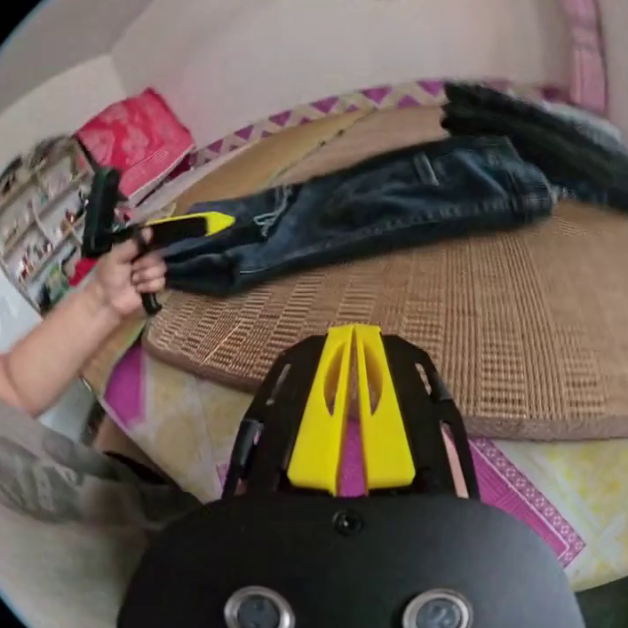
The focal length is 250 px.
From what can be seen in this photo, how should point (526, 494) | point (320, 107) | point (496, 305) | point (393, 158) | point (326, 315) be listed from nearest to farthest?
1. point (526, 494)
2. point (496, 305)
3. point (326, 315)
4. point (393, 158)
5. point (320, 107)

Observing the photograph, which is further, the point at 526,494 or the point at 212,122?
the point at 212,122

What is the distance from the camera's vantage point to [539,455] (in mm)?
136

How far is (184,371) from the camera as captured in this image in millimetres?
376

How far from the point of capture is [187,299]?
497 mm

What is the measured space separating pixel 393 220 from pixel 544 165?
0.296 m

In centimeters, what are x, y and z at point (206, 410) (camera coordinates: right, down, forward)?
(-14.8, 12.5, 31.4)

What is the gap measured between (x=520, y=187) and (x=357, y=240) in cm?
26.8

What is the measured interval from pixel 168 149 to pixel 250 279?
289.9 cm

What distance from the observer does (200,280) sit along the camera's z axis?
49.1 centimetres

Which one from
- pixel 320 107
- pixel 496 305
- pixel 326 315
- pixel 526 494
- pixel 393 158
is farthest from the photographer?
pixel 320 107

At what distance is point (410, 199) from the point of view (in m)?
0.342

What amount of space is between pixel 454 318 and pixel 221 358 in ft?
1.017

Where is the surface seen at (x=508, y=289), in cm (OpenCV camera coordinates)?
(23.1, -3.4, 24.6)

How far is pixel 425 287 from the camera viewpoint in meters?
0.298

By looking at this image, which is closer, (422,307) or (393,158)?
(422,307)

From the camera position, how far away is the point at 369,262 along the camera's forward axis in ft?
1.199

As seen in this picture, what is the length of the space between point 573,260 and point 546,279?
69mm

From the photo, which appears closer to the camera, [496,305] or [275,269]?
[496,305]

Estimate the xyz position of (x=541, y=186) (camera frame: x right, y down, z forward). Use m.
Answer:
(0.330, -0.204, 0.254)

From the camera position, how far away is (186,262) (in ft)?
1.692

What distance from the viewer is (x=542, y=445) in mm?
139

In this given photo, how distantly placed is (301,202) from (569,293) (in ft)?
1.720
